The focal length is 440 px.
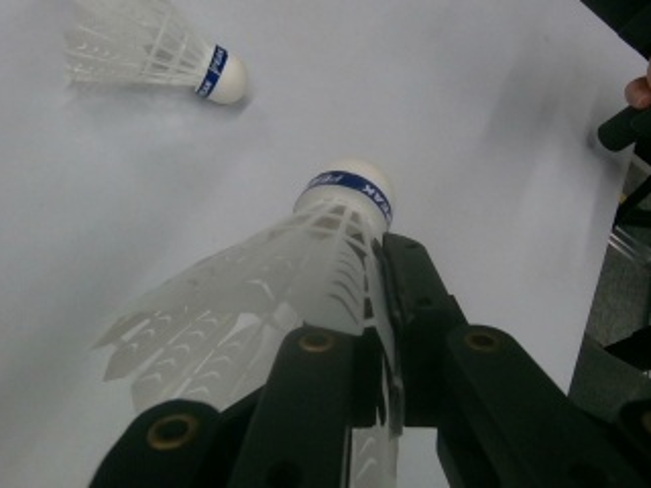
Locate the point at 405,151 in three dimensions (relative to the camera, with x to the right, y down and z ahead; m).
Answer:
(0.049, -0.057, 0.270)

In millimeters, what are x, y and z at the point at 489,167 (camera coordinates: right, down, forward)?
(108, -50, 288)

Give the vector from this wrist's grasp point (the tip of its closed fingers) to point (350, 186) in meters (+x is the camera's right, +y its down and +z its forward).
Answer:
(-0.004, -0.024, 0.015)

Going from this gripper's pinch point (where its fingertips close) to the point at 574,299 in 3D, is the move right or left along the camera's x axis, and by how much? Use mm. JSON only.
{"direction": "right", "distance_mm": 146}

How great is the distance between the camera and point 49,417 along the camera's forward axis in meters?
0.165

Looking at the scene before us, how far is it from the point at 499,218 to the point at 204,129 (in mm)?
184

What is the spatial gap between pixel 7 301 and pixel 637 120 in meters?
0.284

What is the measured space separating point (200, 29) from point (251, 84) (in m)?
0.043

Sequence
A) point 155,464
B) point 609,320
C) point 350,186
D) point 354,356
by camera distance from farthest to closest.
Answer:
point 609,320 → point 350,186 → point 354,356 → point 155,464

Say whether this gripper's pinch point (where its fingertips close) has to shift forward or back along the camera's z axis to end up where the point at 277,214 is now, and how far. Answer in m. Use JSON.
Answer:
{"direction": "forward", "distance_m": 0.114}

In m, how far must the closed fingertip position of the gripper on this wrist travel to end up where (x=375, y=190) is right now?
0.031

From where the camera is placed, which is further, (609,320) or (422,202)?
(609,320)

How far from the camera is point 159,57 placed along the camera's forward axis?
7.88 inches

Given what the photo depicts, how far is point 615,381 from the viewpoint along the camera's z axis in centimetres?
41.0

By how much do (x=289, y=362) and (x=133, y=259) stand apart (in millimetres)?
150

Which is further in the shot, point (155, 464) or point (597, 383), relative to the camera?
point (597, 383)

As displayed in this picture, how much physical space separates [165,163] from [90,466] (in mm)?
133

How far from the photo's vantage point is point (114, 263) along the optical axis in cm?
19.2

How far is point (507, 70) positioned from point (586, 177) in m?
0.099

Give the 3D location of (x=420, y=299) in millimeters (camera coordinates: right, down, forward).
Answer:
(17, 10, 81)

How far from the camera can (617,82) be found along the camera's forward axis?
372mm

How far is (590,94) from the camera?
0.354 m

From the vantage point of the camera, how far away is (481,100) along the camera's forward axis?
30.8cm

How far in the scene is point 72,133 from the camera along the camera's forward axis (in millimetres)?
205

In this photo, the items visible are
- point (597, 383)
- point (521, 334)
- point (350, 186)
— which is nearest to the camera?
point (350, 186)

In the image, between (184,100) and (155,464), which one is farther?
(184,100)

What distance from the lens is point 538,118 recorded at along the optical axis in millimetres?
322
